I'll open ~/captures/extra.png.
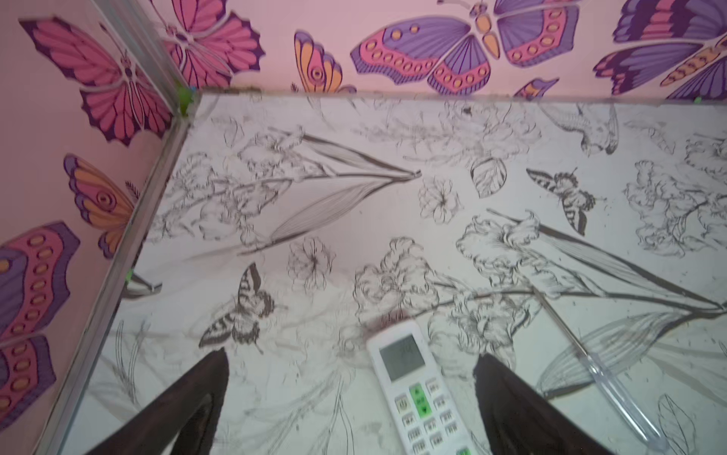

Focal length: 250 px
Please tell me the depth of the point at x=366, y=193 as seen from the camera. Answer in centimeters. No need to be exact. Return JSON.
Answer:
{"result_cm": 33}
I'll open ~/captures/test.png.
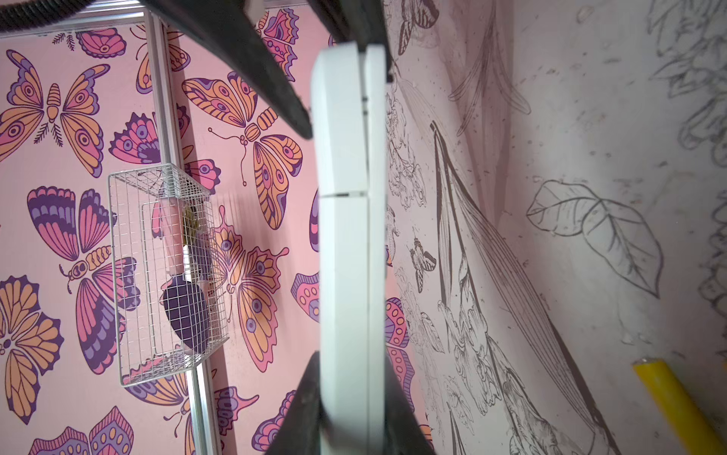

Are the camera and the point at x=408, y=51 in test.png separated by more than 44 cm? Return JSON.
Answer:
{"result": false}
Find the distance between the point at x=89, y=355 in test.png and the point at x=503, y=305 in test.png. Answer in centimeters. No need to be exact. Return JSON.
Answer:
{"result_cm": 69}
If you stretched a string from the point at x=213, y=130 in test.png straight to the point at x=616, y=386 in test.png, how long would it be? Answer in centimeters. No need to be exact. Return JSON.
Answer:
{"result_cm": 67}
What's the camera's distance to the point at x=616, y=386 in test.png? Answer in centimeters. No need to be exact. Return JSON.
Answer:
{"result_cm": 12}
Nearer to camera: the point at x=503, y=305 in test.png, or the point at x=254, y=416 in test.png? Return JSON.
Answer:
{"result": "point at x=503, y=305 in test.png"}
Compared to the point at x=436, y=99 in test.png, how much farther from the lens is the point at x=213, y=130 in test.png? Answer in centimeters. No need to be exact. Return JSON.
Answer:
{"result_cm": 33}
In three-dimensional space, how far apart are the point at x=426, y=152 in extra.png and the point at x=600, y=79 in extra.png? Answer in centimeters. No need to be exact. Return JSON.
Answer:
{"result_cm": 31}
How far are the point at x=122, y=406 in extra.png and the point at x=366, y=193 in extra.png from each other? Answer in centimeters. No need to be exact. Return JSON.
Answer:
{"result_cm": 32}
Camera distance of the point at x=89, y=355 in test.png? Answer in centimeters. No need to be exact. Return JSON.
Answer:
{"result_cm": 48}
